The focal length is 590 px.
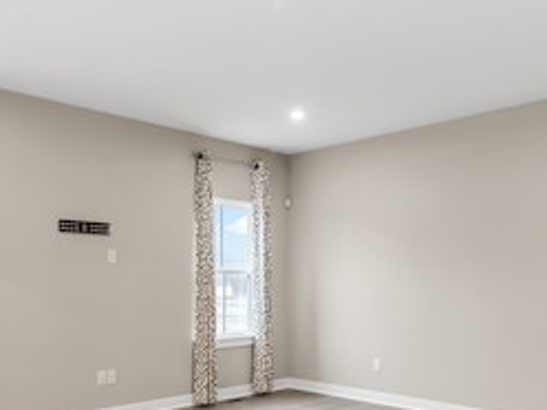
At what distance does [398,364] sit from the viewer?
5.95m

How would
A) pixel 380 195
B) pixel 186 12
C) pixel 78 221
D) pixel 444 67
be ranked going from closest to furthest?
pixel 186 12
pixel 444 67
pixel 78 221
pixel 380 195

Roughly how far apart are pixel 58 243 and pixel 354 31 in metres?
3.07

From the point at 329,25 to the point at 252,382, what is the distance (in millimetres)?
4257

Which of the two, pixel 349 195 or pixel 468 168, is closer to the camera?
pixel 468 168

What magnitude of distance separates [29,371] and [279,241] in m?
3.26

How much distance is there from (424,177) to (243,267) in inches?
89.0

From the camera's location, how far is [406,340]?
5.90 m

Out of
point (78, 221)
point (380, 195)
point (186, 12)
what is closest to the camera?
point (186, 12)

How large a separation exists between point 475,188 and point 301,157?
233 cm

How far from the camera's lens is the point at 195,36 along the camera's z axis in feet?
13.0

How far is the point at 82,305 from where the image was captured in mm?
5279

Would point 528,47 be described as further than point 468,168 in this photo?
No

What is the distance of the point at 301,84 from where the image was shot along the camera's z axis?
15.9 feet

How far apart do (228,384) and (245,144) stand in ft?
8.95

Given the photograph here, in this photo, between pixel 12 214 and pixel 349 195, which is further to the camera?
pixel 349 195

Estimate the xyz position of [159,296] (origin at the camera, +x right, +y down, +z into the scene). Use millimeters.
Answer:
(-1131, 944, 5861)

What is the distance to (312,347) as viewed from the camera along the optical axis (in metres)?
6.85

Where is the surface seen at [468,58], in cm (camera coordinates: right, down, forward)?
(136, -98, 430)

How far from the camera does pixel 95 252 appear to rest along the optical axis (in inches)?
214

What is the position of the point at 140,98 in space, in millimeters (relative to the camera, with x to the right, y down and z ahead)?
(-1128, -867, 5224)

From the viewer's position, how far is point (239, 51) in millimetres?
4189

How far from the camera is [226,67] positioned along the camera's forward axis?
4.47 m
